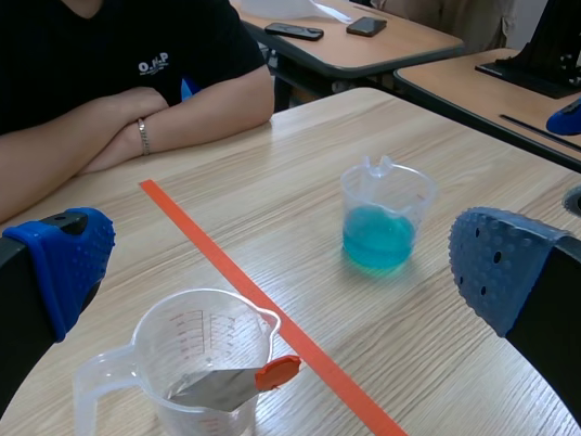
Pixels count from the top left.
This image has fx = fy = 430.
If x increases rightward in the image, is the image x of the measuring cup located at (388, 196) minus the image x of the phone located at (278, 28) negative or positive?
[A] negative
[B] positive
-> [B] positive
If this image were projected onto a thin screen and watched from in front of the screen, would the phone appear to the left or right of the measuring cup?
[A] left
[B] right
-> [A] left
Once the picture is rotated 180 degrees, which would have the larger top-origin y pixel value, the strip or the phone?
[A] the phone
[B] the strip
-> [A] the phone
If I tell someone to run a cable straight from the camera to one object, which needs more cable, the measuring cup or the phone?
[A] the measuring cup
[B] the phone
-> [B] the phone
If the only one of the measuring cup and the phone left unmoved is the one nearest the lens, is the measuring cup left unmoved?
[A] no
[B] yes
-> [B] yes
